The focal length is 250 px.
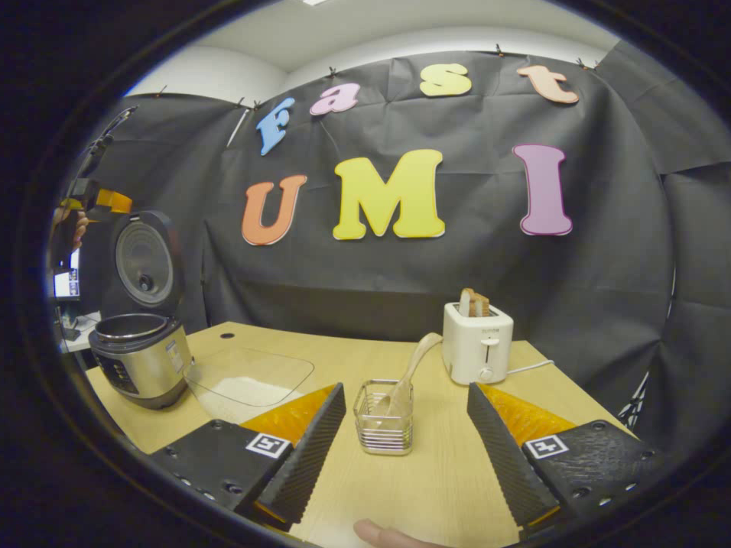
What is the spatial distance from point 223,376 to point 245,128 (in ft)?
4.401

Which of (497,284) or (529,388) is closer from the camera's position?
(529,388)

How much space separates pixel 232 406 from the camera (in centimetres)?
33.7

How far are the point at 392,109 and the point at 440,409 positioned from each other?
0.989m

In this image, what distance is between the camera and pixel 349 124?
2.483 ft

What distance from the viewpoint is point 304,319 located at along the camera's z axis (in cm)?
85.0

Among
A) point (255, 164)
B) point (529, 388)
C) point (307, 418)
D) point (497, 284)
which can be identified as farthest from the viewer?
point (255, 164)

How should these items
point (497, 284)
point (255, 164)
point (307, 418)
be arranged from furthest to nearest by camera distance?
1. point (255, 164)
2. point (497, 284)
3. point (307, 418)

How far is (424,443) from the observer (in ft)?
0.854

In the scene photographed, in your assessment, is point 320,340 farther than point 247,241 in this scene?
No

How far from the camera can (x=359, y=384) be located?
0.468 metres

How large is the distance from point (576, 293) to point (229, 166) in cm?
156.5

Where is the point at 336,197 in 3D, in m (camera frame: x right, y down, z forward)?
(-0.106, -0.289, 0.788)

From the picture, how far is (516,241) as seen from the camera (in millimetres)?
548

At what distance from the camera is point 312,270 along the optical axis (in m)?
0.816

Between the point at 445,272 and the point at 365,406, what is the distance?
0.469 meters

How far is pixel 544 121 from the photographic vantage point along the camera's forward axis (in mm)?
449

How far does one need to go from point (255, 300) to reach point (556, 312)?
1.068 metres

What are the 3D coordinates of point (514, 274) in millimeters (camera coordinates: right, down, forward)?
(394, 1, 571)

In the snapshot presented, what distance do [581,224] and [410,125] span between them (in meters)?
0.625

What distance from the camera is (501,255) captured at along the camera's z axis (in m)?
0.574

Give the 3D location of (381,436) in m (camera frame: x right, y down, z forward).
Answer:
(0.008, 0.223, 0.238)

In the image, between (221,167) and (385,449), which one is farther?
(221,167)
